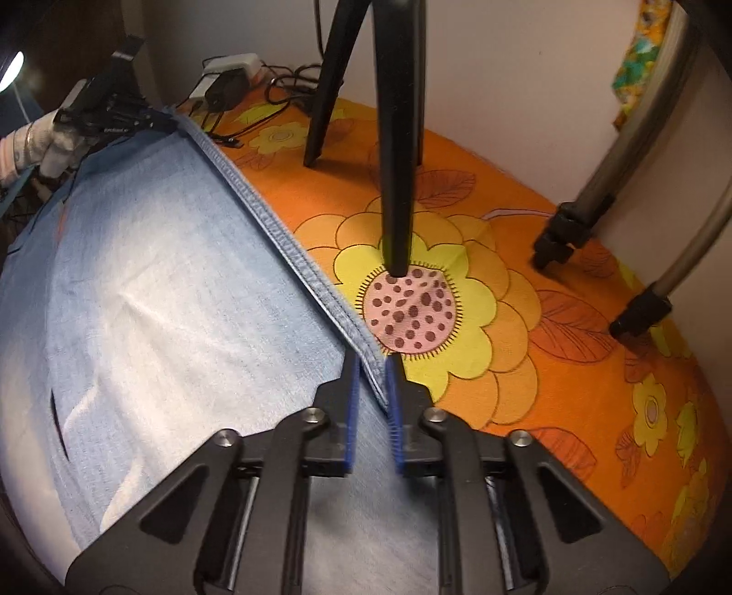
Checking: how far is the spot at pixel (240, 394) from my camera right now, in centimetres? Leave out the unit. -> 12.5
How far from the spot at pixel (485, 447) is the spot at pixel (515, 347), in centimetres? Leave out the unit. -> 9.9
Is the separation between the spot at pixel (485, 447) and the camera under 4 centimeters? -> no
